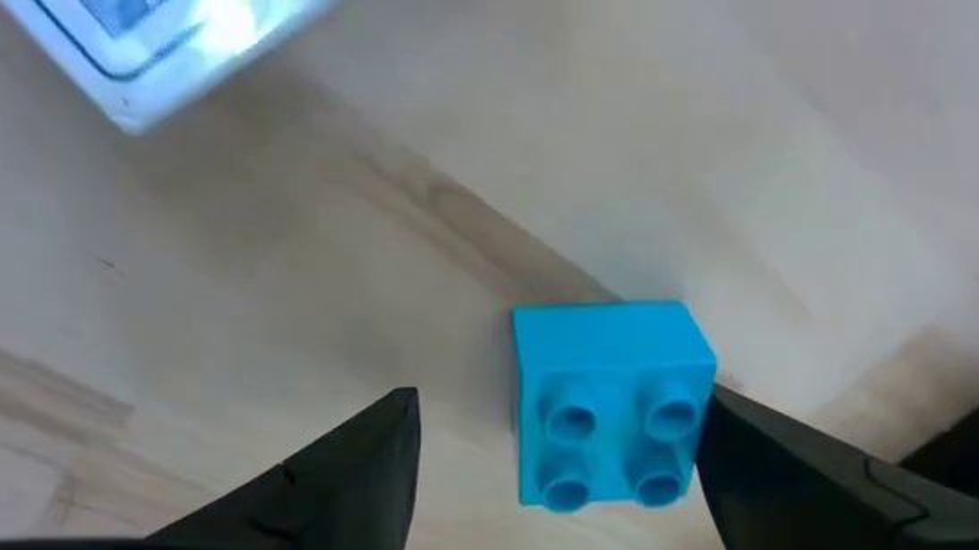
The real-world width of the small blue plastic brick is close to 3.2 centimetres.
